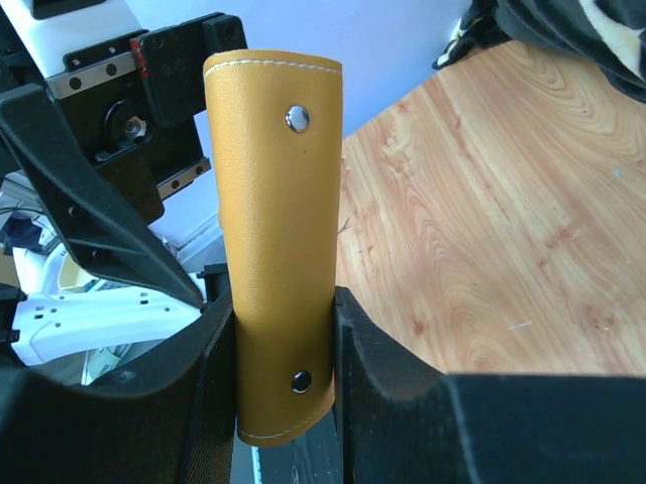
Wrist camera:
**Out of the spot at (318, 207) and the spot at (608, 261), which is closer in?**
The spot at (318, 207).

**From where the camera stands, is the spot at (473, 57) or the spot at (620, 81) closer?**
The spot at (620, 81).

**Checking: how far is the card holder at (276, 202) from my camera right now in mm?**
101 mm.

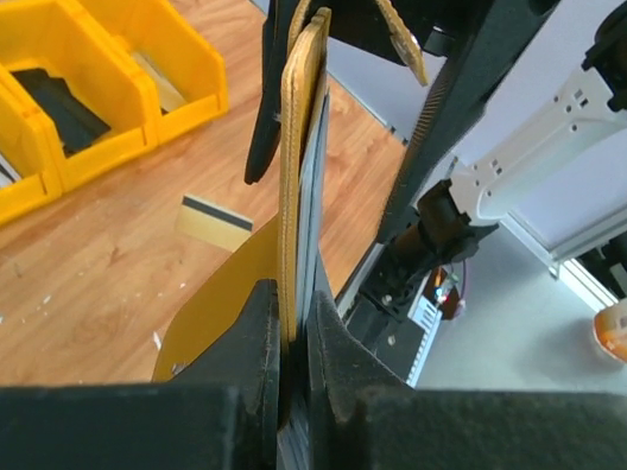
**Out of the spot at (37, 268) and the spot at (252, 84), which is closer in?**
The spot at (37, 268).

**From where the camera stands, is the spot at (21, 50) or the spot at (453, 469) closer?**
The spot at (453, 469).

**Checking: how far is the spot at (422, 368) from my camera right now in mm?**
629 mm.

